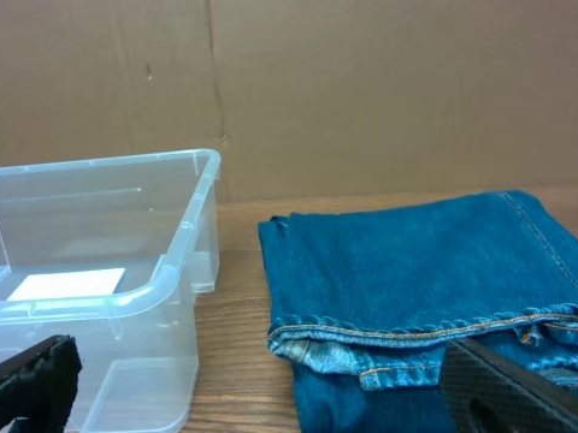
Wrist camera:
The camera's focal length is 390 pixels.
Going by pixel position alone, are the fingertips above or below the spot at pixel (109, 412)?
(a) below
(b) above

(b)

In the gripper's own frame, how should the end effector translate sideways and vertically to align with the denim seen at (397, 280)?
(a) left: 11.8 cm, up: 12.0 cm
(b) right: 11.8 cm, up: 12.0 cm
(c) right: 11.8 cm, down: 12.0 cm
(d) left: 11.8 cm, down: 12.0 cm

(c)

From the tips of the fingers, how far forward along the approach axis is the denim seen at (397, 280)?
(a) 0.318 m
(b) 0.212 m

(b)

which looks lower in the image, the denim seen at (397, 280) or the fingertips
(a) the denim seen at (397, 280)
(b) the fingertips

(b)

